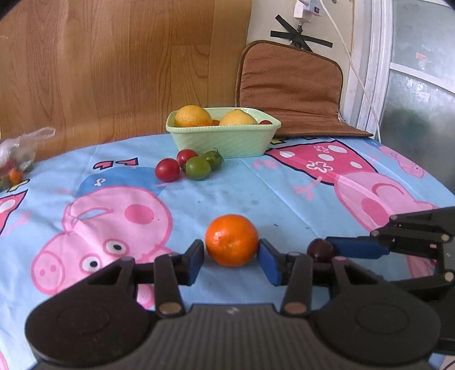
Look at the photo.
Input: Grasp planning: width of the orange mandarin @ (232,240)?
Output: My estimate is 3.8 cm.
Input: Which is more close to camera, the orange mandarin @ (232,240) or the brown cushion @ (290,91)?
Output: The orange mandarin is nearer the lens.
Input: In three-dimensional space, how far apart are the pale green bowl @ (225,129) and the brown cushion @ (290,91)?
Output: About 35.7 cm apart.
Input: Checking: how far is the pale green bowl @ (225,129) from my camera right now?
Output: It's roughly 27.1 cm from the lens.
